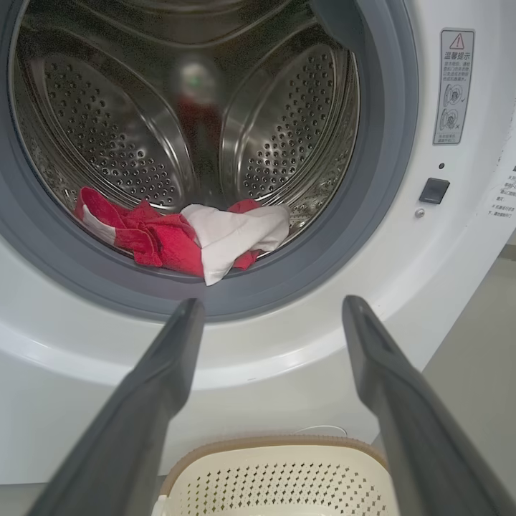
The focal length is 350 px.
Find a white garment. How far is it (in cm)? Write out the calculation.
Position in the image: (231, 233)
Edge pixels: (199, 245), (288, 214)
Size in pixels = sqrt((288 - 199)**2 + (245 - 214)**2) = 94 px
True size ~ 11.2 cm
Distance = focal length * true size / size in pixels = 350 * 11.2 / 94 = 41.7 cm
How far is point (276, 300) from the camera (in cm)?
35.5
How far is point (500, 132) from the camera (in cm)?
27.7
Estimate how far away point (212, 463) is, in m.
0.423
